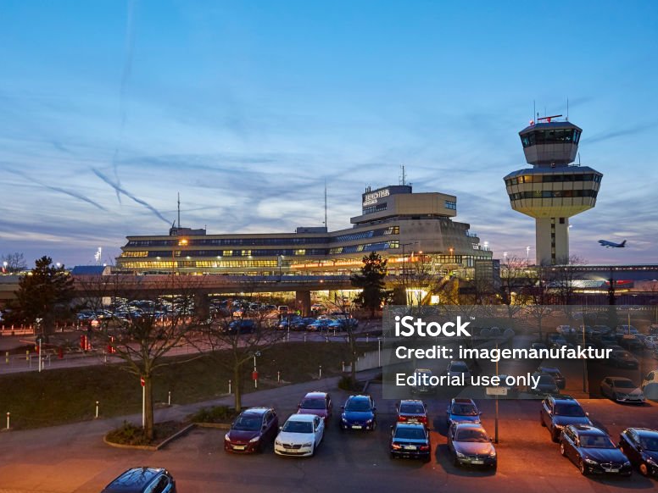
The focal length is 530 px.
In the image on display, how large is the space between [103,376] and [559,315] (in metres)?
51.0

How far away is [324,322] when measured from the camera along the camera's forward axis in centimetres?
5806

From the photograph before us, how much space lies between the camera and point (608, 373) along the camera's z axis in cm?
3694

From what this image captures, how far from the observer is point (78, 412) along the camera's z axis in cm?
2502

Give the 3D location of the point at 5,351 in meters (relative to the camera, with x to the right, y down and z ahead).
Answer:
(-22.97, 7.45, 35.96)

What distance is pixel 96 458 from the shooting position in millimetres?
18272

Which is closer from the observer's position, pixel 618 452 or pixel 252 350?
pixel 618 452

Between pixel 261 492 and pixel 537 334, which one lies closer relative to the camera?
pixel 261 492

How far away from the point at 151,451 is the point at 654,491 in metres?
16.7

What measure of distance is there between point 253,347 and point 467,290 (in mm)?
45837

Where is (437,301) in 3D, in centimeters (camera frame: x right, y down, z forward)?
(1345, 685, 6626)

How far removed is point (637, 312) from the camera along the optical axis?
60.6 meters

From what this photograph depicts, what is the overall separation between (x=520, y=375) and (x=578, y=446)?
16780 mm

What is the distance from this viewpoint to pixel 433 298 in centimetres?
6529

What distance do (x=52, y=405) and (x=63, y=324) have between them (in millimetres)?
24178

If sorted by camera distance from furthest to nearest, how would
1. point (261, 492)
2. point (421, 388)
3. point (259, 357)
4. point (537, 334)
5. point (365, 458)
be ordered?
point (537, 334), point (259, 357), point (421, 388), point (365, 458), point (261, 492)

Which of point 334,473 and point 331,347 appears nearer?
point 334,473

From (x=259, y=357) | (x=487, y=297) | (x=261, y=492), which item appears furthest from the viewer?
(x=487, y=297)

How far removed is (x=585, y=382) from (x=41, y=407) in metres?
30.8

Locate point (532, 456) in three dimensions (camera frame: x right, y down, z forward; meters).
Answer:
(7.50, 7.80, 19.79)

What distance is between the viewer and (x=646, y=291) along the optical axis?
266 ft

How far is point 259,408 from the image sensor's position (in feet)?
69.7

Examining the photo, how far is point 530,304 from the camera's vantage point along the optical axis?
56590 mm
